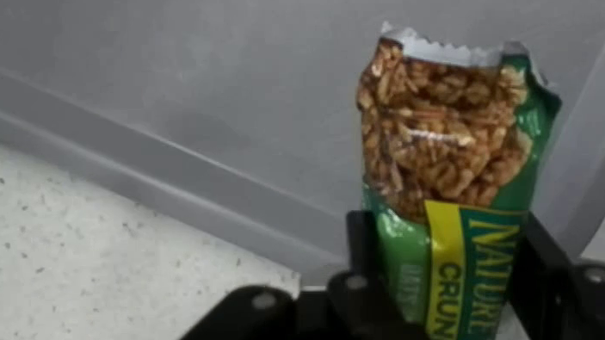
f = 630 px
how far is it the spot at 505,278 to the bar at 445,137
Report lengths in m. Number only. 0.038
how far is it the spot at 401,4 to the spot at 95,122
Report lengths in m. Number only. 0.118
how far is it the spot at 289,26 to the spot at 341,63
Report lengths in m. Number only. 0.022
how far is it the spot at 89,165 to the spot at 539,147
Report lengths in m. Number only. 0.153
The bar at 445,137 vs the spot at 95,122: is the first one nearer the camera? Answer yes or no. yes
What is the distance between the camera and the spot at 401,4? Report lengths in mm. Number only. 211
